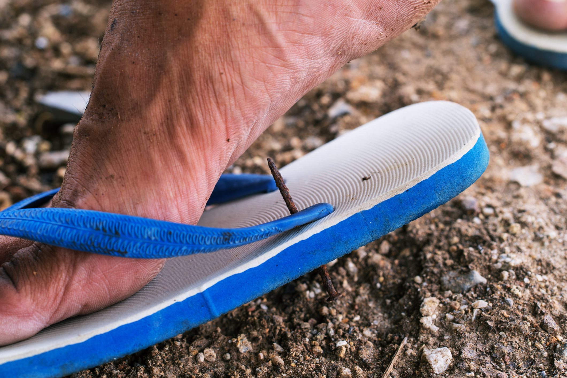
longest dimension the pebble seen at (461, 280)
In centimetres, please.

around 2.0 cm

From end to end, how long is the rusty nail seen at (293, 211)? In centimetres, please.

around 6.7 cm

